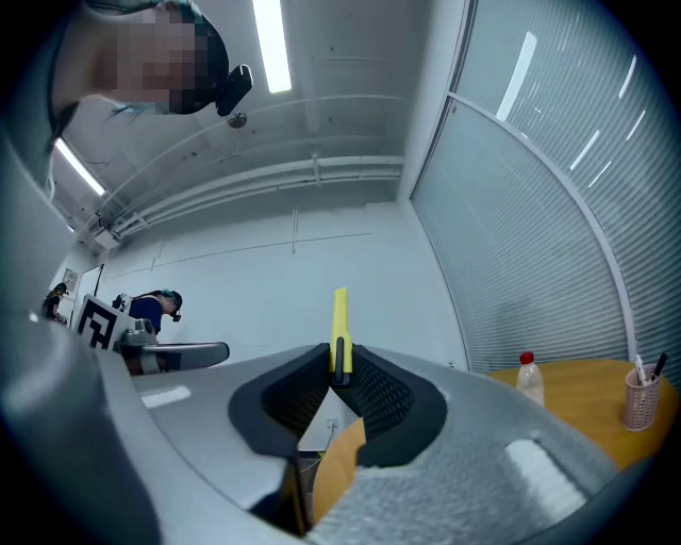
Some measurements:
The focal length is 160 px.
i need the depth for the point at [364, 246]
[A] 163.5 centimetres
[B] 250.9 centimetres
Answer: [A] 163.5 centimetres
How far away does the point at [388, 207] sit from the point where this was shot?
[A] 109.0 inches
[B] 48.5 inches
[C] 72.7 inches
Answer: [C] 72.7 inches
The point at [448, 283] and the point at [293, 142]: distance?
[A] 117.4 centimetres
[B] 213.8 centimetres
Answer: [B] 213.8 centimetres
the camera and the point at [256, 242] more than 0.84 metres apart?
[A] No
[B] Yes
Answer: [B] Yes
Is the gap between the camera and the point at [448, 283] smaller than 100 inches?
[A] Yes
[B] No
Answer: [A] Yes
